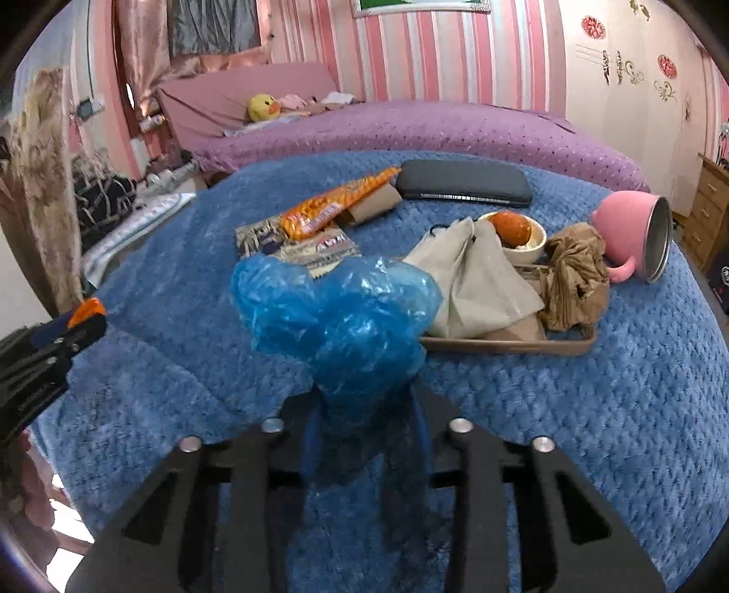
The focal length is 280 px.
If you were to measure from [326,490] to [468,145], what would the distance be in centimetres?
93.2

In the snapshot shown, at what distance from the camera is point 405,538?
7.9 cm

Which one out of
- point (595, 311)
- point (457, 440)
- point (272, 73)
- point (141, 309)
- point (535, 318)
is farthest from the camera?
point (272, 73)

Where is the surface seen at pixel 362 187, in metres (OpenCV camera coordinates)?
(-0.003, -0.109, 0.258)

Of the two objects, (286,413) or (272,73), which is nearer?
(286,413)

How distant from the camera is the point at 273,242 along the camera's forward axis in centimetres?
23.5

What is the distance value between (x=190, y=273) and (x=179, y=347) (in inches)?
3.76

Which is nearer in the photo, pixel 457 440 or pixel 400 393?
pixel 457 440

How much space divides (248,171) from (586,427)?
0.542m

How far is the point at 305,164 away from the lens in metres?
0.397

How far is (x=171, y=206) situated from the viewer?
58.5 centimetres

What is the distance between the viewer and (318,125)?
3.679ft

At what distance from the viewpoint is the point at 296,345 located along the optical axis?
92mm

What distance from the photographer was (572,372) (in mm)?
120

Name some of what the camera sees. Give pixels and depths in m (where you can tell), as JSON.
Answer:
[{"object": "pink cup", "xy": [634, 237]}, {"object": "brown tray", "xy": [510, 345], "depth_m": 0.133}, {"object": "small bowl", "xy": [533, 244], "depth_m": 0.186}, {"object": "flat black case", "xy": [465, 185], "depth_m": 0.272}, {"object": "crumpled blue plastic bag", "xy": [337, 315], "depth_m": 0.093}, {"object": "beige cloth", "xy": [474, 283], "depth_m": 0.150}]

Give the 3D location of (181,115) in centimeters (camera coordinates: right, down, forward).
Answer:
(-105.9, -105.6, 109.1)

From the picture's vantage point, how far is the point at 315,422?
83 mm

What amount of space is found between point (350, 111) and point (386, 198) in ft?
5.210
